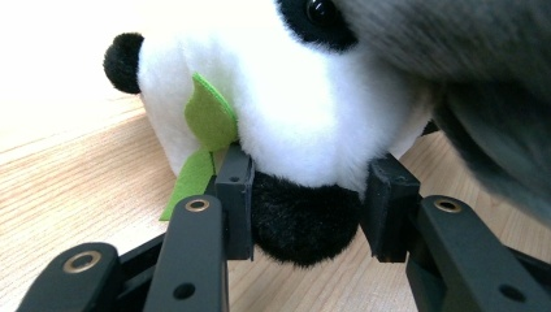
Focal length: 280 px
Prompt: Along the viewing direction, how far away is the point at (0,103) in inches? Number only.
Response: 5.7

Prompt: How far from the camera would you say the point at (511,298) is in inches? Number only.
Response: 1.9

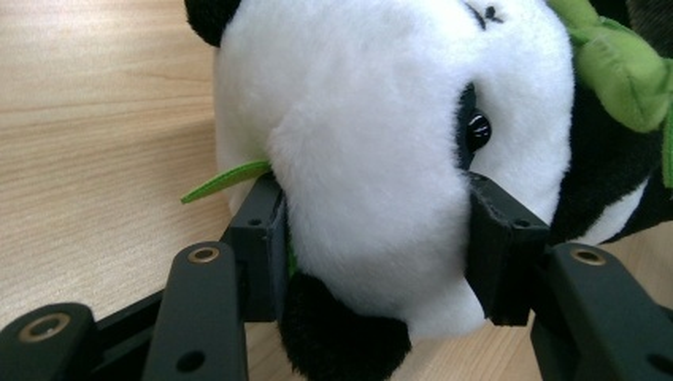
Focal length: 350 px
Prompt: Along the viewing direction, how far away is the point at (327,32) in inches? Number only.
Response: 3.8

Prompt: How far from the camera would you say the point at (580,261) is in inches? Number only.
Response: 2.5

